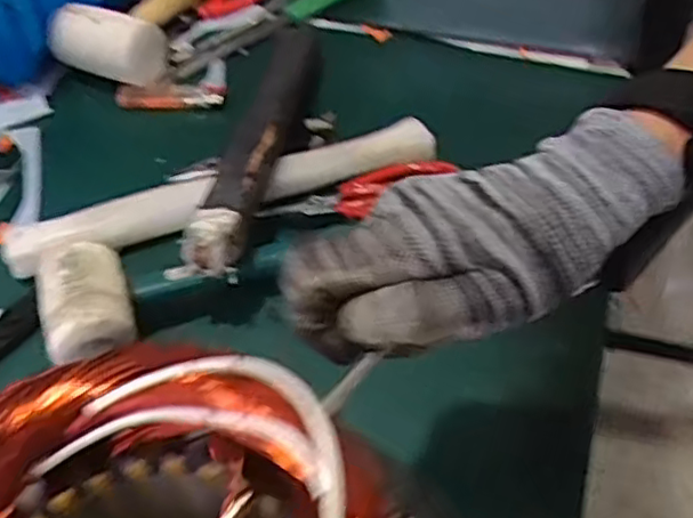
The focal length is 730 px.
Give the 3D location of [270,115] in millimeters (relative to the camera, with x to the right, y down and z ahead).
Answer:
(-56, -104, 533)

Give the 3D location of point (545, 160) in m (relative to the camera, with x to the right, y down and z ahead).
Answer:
(0.075, -0.037, 0.277)

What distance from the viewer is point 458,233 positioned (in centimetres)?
25.0

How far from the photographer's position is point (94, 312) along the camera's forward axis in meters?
0.393

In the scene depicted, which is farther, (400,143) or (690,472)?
(690,472)

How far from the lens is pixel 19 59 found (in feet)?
1.954

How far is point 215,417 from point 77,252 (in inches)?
9.85

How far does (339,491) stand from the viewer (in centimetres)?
18.0

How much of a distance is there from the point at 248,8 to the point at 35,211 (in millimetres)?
301

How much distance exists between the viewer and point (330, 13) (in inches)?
28.45

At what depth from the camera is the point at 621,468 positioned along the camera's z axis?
1.121 m

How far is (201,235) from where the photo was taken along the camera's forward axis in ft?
1.354

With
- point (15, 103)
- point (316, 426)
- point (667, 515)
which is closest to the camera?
point (316, 426)

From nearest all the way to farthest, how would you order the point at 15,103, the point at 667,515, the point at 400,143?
the point at 400,143
the point at 15,103
the point at 667,515

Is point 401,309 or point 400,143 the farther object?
point 400,143

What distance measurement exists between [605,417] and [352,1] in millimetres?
783

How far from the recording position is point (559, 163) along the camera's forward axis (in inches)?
10.79

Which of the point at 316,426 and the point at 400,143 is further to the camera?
the point at 400,143

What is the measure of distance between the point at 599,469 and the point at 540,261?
38.75 inches

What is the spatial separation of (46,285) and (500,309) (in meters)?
0.276

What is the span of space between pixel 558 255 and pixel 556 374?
180 millimetres

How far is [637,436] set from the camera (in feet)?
3.767

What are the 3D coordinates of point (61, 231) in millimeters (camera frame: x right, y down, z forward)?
(-185, -18, 475)
